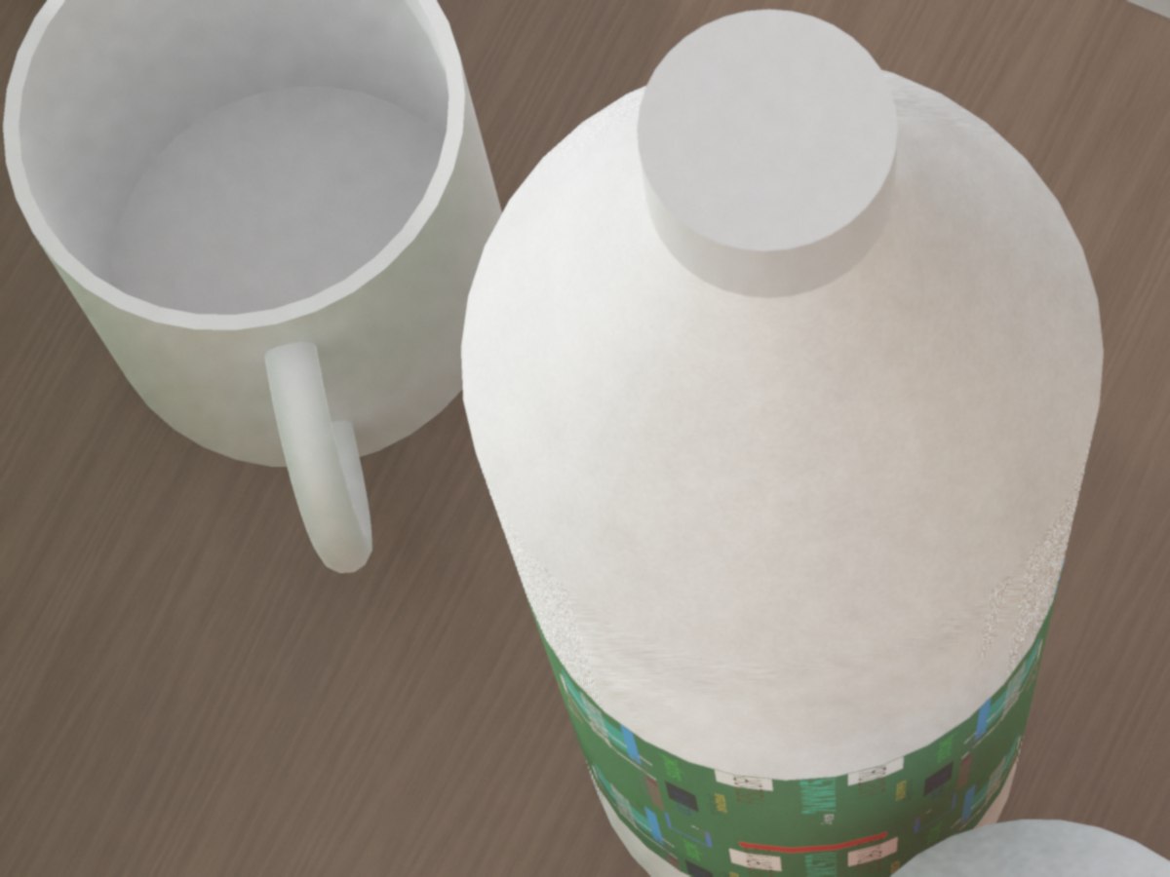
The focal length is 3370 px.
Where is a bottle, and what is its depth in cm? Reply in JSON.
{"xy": [787, 448], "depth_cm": 42.1}
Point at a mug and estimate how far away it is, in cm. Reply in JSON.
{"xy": [262, 215], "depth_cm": 72.1}
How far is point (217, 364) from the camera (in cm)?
64.4
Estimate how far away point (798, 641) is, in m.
0.446
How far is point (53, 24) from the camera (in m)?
0.648
